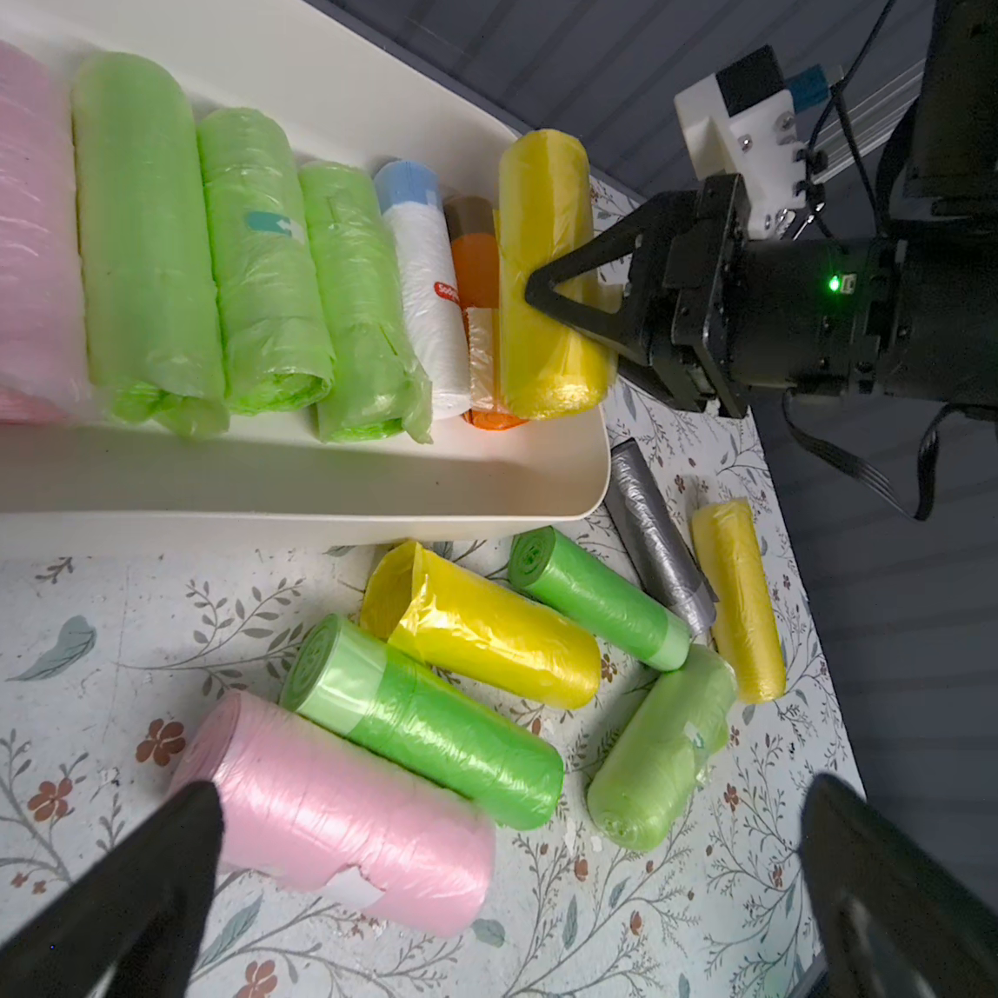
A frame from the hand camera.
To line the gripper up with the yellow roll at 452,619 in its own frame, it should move 0.026 m left and 0.098 m down.
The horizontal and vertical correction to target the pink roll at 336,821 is 0.064 m left and 0.121 m down.
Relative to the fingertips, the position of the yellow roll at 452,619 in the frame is higher.
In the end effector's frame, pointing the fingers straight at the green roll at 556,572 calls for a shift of 0.031 m right and 0.121 m down.
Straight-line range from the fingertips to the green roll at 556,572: 0.262 m.
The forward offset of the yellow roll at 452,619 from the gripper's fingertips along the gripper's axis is 0.162 m.
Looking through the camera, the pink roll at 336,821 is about 0.221 m away.
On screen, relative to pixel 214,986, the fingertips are higher.
